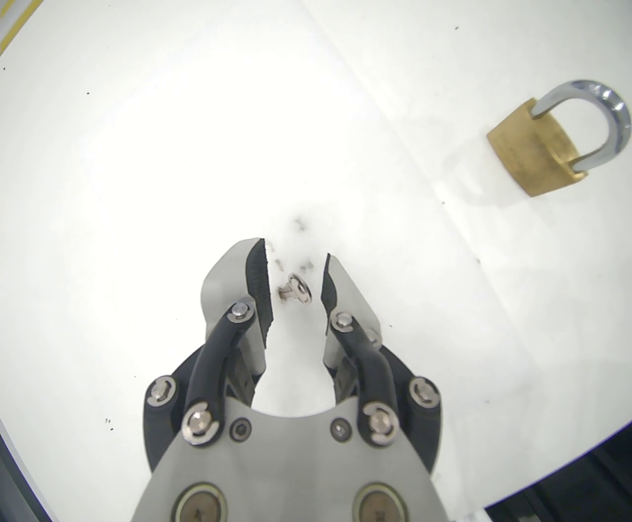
Quick one: depth of point (293, 66), in inches? 6 inches
What's the range from the camera to point (542, 316), in inches? 5 inches
depth check: point (107, 498) vs point (239, 195), which is farther point (107, 498)
What's the camera's distance to point (472, 504), in inches? 5 inches
How far is point (295, 192) away from point (293, 66), in inches? 3 inches
Report the depth value at point (106, 81). Measure in inches. 7 inches
